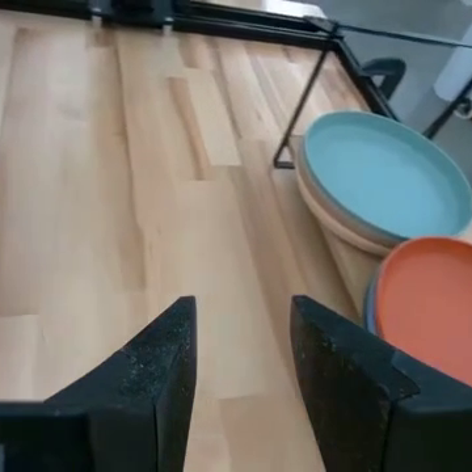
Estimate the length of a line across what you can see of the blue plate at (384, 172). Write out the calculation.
Actual size ≈ 19.3 cm
Edge pixels: (305, 133), (471, 221)
Size in pixels = √((471 − 305)² + (221 − 133)²) = 188 px
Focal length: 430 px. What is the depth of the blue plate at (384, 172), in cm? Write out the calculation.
Distance = focal length × actual size ÷ size in pixels = 430 × 19.3 ÷ 188 = 44.1 cm
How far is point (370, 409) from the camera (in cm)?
6.6
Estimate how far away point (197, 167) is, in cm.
50.2
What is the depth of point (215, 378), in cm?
35.6
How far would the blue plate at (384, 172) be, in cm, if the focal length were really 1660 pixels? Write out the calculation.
Distance = focal length × actual size ÷ size in pixels = 1660 × 19.3 ÷ 188 = 170.4 cm
